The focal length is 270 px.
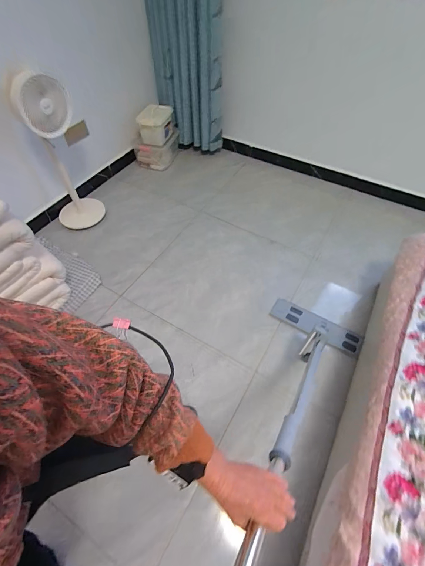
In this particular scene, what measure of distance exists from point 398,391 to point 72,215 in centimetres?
195.9

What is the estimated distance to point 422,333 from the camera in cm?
83.8

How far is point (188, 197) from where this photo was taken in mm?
2036

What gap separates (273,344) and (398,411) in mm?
646

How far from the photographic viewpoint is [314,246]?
5.815ft

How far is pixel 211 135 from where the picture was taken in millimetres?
2248

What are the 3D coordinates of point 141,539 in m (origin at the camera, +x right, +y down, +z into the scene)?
(-0.246, 0.884, 0.908)

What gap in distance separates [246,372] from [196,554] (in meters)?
0.657

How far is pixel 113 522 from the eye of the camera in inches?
36.72

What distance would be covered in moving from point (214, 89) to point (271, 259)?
1315mm

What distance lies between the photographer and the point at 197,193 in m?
2.075

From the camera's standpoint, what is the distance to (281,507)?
15.19 inches

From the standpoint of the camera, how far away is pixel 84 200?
1858 millimetres

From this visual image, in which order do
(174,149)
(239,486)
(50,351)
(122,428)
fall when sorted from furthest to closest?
(174,149) → (239,486) → (122,428) → (50,351)

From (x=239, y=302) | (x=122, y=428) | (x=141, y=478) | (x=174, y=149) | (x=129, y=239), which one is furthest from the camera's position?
(x=174, y=149)

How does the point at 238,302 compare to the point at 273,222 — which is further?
the point at 273,222

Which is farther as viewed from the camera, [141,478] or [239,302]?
[239,302]

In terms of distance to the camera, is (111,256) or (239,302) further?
(111,256)

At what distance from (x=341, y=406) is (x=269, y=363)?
340 millimetres

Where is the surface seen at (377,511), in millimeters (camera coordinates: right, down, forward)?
(361, 503, 585)

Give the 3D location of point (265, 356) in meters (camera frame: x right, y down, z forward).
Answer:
(0.254, 0.348, 1.279)

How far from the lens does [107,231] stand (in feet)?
5.887

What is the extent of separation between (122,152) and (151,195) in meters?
0.558
